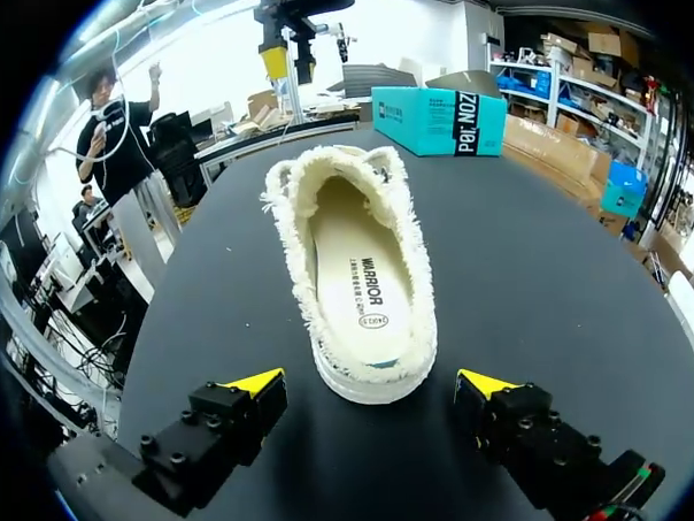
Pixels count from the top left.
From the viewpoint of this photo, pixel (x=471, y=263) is 20.4 cm away.
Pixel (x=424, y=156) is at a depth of 44.1 cm.
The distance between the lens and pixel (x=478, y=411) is 6.2 cm.
